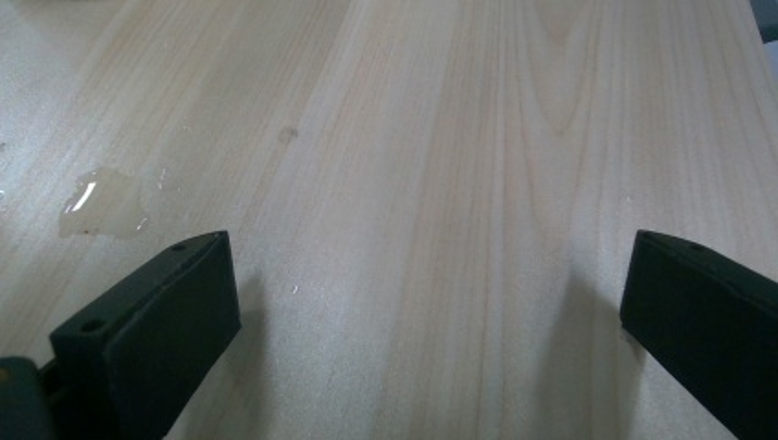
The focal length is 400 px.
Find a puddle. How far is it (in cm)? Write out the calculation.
Pixel: (103, 211)
Edge pixels: (66, 202), (140, 202)
Size in pixels = 140 − 66 = 74 px
Physical size ≈ 2.1 cm
Depth = focal length × physical size ÷ size in pixels = 400 × 2.1 ÷ 74 = 11.4 cm
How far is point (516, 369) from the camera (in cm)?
9.1
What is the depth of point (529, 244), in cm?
10.5
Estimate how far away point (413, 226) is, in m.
0.107
